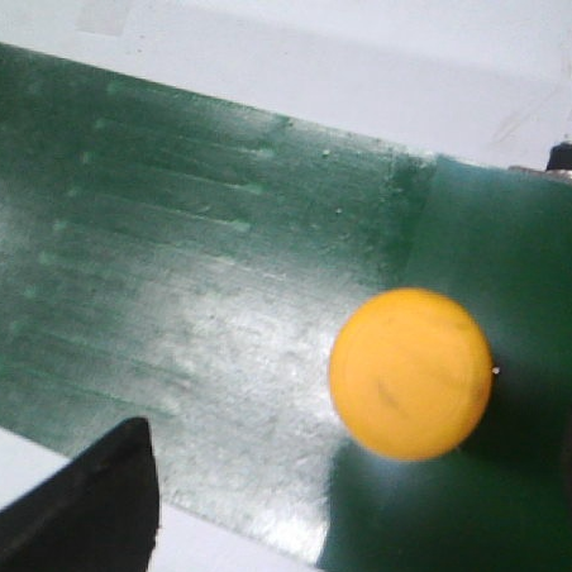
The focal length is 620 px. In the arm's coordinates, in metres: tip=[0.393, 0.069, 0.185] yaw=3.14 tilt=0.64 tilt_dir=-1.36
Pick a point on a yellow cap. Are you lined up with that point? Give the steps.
Yellow cap: pixel (410, 373)
Spot straight below the gripper: (392, 459)
Offset right in the picture ≈ 0.006 m
Offset up in the picture ≈ 0.019 m
Picture right, in the arm's axes = (cos(yaw), sin(yaw)) = (cos(3.14), sin(3.14)) = (-1.000, 0.002)
Picture up, in the arm's axes = (-sin(yaw), cos(yaw)) = (-0.002, -1.000)
Move = offset right · picture right + offset up · picture up = 0.006 · (-1.000, 0.002) + 0.019 · (-0.002, -1.000) = (-0.006, -0.019) m
New position = tip + move = (0.393, 0.069) + (-0.006, -0.019) = (0.387, 0.050) m
Length of the move = √((-0.006)² + (-0.019)²) = 0.01992 m
Lined up (within 0.02 m)? 0.01992 < 0.02, so yes
